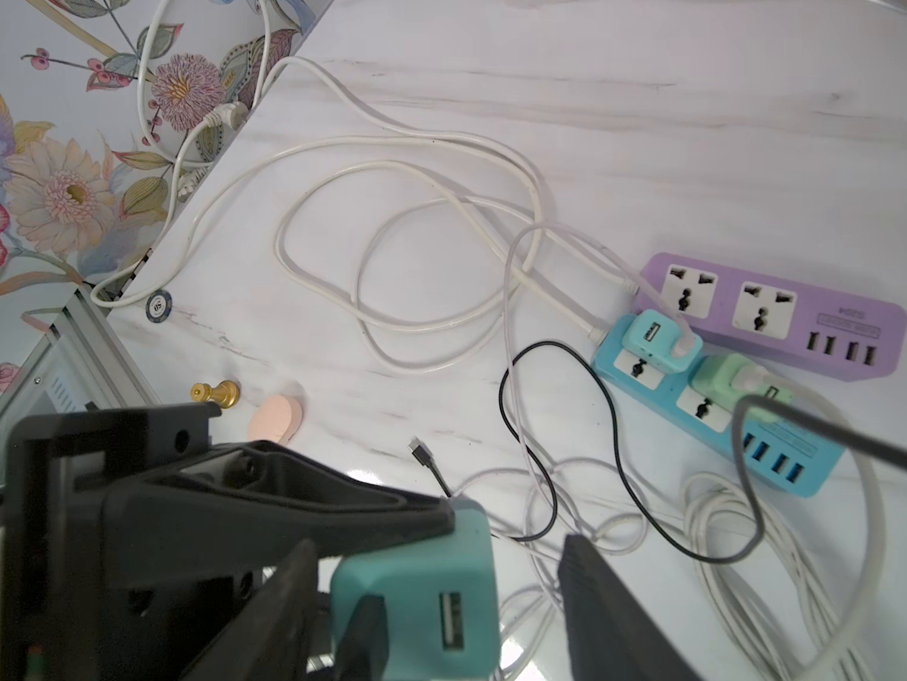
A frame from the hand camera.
[INFO] required lateral move for the purple power strip: right
[INFO] depth at the teal charger block at 432,581: 0.09 m
[INFO] the purple power strip ahead of fingertips along the gripper's pointing direction: 0.19 m
